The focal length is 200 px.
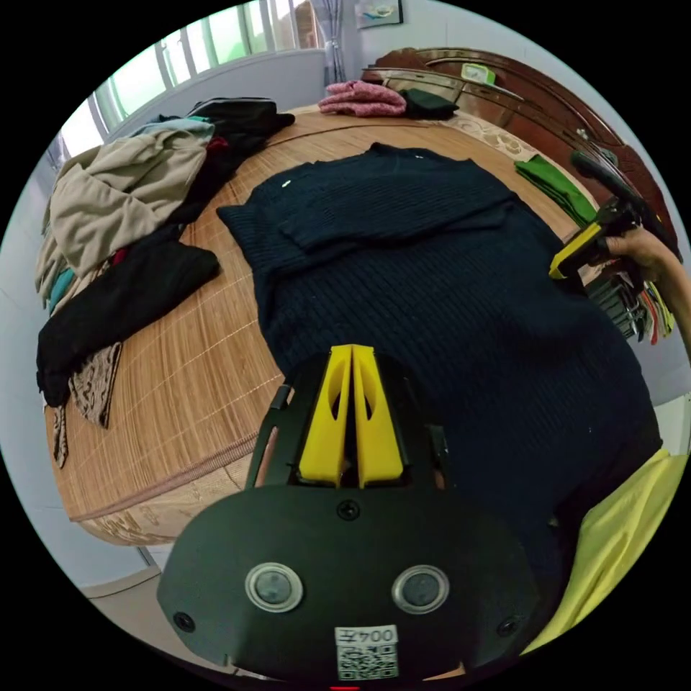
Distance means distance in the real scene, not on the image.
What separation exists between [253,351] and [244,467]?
101mm

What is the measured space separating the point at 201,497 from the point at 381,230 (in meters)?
0.322

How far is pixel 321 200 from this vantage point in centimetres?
21.7

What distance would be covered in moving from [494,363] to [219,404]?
248mm

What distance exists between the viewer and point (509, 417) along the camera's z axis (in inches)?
5.49

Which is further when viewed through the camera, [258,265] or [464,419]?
[258,265]

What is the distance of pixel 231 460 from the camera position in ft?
0.458

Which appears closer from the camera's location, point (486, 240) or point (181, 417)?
point (181, 417)

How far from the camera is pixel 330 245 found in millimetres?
190

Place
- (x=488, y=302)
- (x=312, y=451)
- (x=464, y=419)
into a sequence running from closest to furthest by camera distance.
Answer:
(x=312, y=451)
(x=464, y=419)
(x=488, y=302)

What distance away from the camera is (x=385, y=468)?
0.205ft

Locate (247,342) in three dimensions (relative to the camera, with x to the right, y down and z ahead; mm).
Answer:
(-92, -10, 175)

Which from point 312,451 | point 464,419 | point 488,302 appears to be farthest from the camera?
point 488,302

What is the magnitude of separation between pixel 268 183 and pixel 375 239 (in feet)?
0.810

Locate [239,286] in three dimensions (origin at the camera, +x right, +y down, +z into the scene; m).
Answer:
(-0.119, -0.072, 0.199)

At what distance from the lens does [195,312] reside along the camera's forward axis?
0.192 meters

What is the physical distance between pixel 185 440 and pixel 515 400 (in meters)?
0.308

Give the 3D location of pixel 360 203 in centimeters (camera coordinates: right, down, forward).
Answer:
(1.6, -18.0, 20.6)

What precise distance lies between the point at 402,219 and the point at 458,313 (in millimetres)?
124

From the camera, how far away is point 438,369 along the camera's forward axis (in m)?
0.154

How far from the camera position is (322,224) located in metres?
0.196

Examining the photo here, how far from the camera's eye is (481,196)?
0.731ft

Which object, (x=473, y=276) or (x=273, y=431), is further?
(x=473, y=276)
